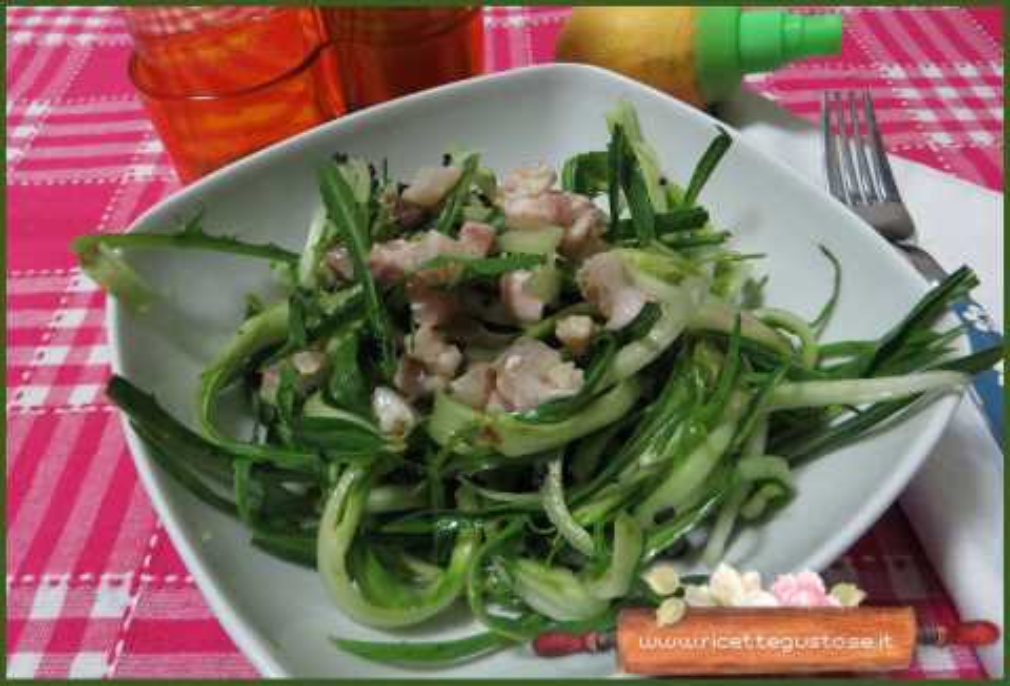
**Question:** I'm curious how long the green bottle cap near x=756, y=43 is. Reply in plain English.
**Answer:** About 4.7 cm.

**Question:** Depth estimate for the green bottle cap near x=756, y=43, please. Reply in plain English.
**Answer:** Looks like 44.4 cm.

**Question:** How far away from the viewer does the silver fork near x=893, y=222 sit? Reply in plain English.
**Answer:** 39.9 cm or so.

